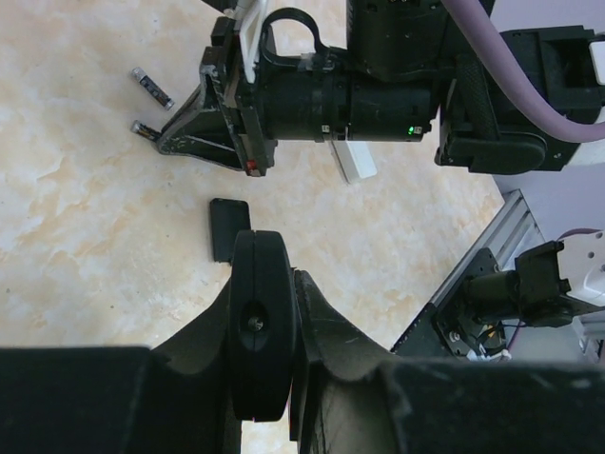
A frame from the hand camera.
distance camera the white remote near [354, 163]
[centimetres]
The white remote near [354, 163] sits 48 cm from the camera.
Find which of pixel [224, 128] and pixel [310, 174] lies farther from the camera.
As for pixel [224, 128] and pixel [310, 174], the farther away is pixel [310, 174].
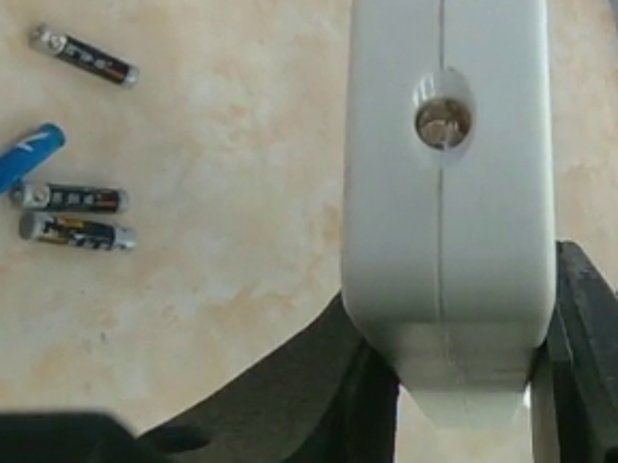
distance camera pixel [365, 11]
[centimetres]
Pixel [365, 11] sits 9 cm from the camera.
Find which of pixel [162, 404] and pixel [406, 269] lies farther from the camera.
As for pixel [162, 404] and pixel [406, 269], the farther away is pixel [162, 404].
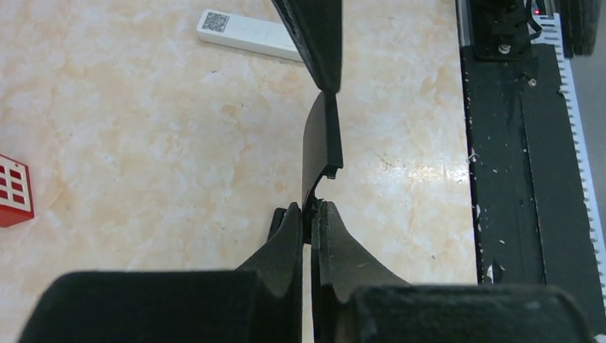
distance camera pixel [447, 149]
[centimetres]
Pixel [447, 149] sits 41 cm from the camera.
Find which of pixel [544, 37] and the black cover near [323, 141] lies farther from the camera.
As for pixel [544, 37] and the black cover near [323, 141], the farther away is pixel [544, 37].
